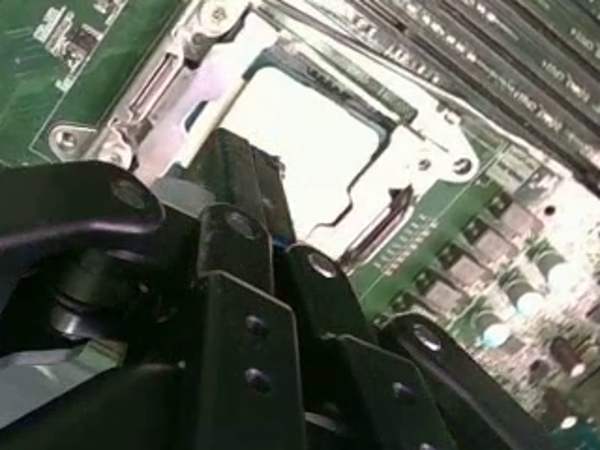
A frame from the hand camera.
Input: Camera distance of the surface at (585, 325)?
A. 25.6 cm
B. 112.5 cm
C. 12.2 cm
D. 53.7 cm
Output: A. 25.6 cm
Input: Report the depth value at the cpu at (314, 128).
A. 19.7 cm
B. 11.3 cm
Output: A. 19.7 cm
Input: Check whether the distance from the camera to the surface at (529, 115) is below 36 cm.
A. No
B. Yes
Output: B. Yes
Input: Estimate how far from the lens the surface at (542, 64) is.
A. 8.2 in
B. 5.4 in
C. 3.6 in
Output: A. 8.2 in
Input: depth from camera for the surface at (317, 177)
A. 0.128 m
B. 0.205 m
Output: B. 0.205 m
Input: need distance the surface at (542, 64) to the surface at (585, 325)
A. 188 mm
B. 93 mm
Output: B. 93 mm
